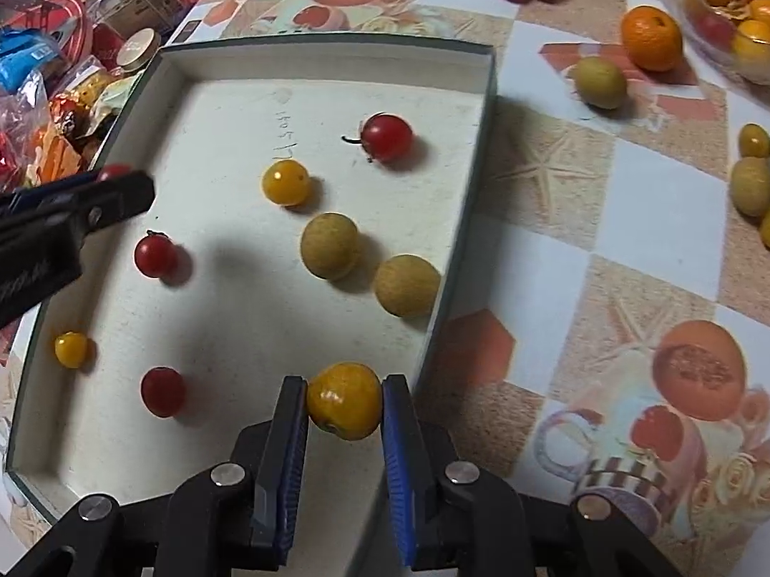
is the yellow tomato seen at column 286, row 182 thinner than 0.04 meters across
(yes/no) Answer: yes
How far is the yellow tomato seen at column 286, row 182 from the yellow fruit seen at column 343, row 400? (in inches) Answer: 4.5 inches
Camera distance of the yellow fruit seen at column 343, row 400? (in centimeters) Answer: 11.1 centimeters
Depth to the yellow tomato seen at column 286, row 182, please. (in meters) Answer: 0.195 meters
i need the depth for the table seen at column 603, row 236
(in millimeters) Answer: 164 millimeters
